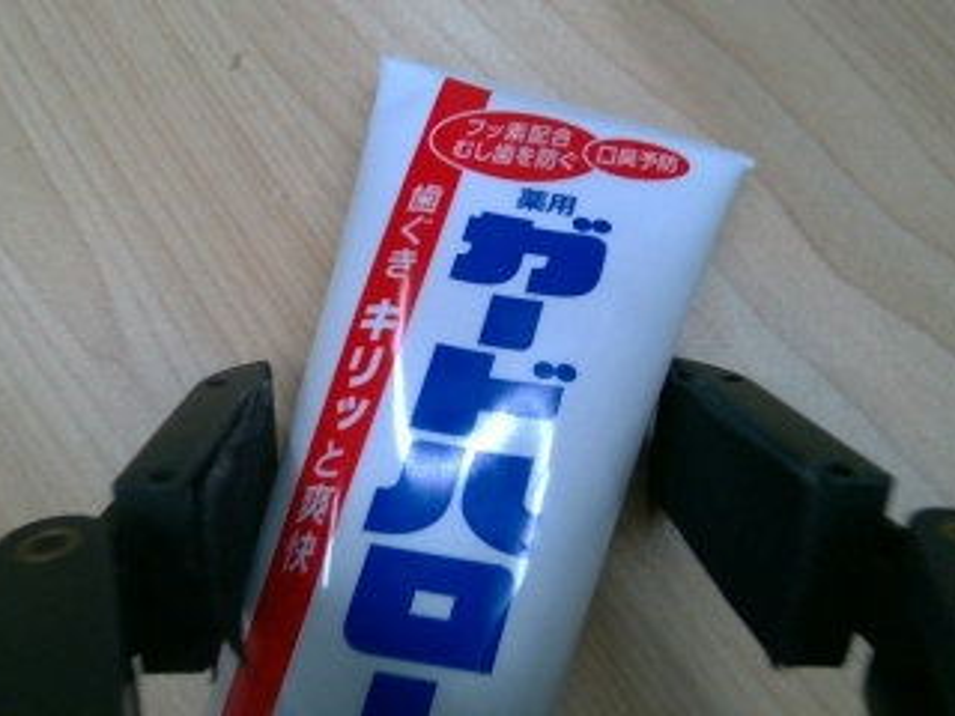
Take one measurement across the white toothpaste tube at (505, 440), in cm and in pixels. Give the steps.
True size ≈ 4.2 cm
Edge pixels: (302, 386), (628, 474)
Apparent size = √((628 − 302)² + (474 − 386)²) = 338 px
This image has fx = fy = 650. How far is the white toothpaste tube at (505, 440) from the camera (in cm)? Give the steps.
Depth = focal length × true size / apparent size = 650 × 4.2 / 338 = 8.1 cm
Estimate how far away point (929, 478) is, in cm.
10.7
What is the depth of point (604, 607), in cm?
10.5
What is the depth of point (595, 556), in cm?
8.0
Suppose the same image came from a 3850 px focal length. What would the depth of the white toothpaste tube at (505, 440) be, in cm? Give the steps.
Depth = focal length × true size / apparent size = 3850 × 4.2 / 338 = 47.8 cm
